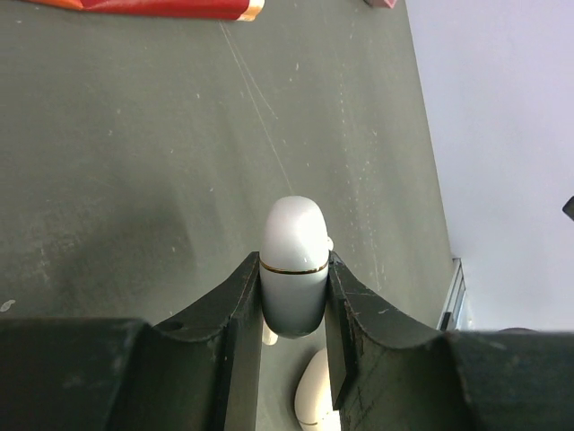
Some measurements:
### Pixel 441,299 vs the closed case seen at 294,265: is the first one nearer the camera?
No.

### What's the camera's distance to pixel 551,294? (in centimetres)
The depth is 70.2cm.

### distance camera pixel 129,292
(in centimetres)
That's 13.9cm.

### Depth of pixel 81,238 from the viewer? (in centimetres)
Pixel 81,238 sits about 12.6cm away.

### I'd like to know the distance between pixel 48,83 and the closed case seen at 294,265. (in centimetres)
Roughly 10.8cm.

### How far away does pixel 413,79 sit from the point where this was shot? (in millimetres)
611mm from the camera.

